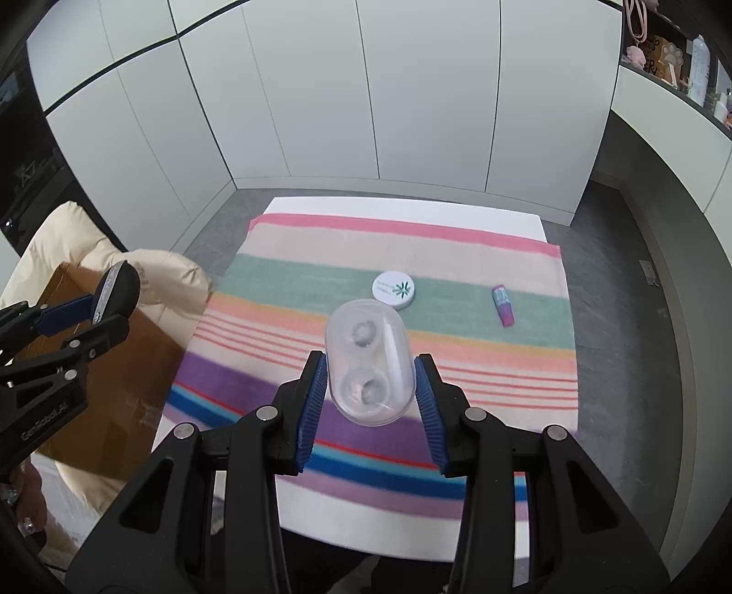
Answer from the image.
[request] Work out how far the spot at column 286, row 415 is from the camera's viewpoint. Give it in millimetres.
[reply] I'd estimate 76 mm.
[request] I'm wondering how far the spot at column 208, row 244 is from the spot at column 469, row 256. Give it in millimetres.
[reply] Around 1251 mm.
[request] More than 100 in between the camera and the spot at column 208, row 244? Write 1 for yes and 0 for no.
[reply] 0
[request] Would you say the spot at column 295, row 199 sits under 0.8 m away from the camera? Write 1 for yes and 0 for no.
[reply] 1
